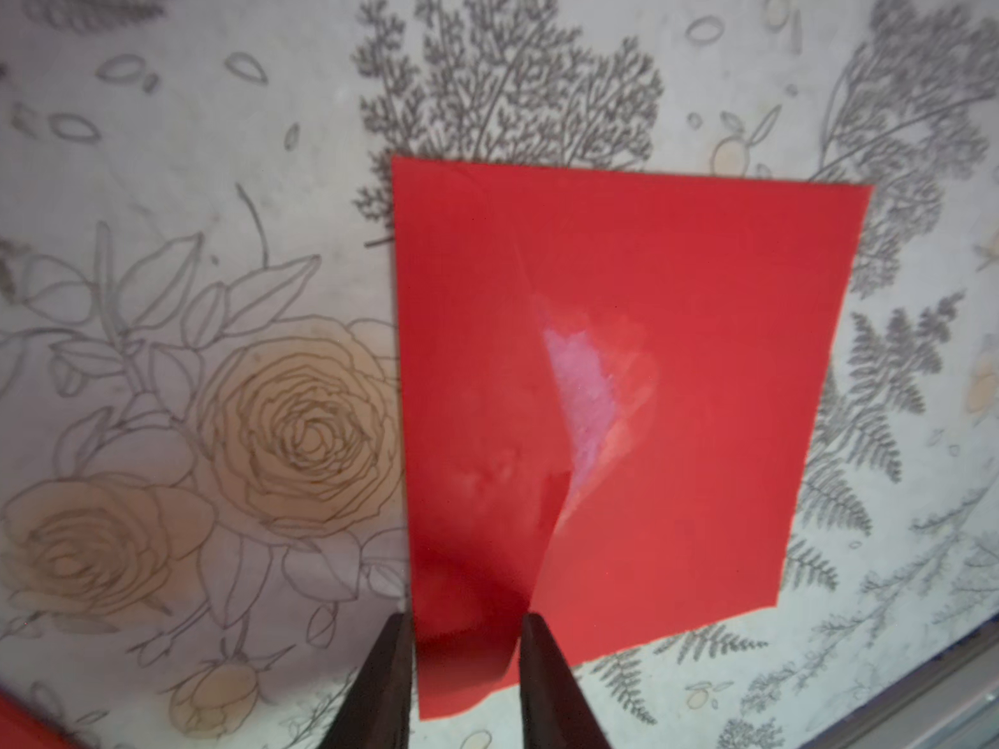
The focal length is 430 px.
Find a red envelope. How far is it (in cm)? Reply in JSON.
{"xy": [621, 311], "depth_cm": 8.8}
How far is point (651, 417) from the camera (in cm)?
9.7
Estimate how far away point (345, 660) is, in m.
0.09
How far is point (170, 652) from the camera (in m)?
0.08
